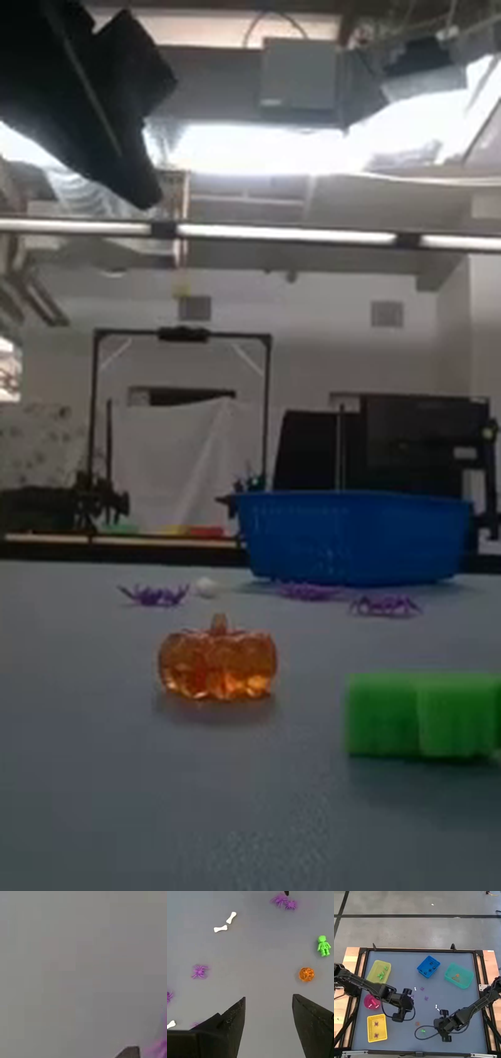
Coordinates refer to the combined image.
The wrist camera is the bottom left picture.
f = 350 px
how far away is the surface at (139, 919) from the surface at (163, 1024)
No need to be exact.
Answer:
4 centimetres
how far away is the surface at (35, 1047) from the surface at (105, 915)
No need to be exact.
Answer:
6 centimetres
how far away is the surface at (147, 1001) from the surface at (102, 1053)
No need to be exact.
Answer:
3 centimetres
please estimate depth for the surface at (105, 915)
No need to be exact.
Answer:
15 centimetres
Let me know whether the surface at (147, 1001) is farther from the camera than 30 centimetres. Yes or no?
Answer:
No
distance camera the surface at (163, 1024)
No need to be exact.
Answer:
14 centimetres
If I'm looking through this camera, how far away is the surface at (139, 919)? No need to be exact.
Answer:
14 centimetres
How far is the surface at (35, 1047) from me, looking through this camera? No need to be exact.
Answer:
15 centimetres
